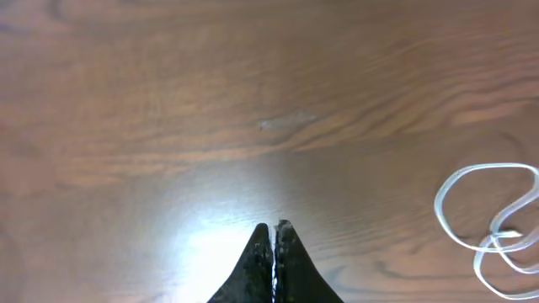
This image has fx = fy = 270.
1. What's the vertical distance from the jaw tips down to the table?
29.6 centimetres
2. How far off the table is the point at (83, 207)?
0.0 centimetres
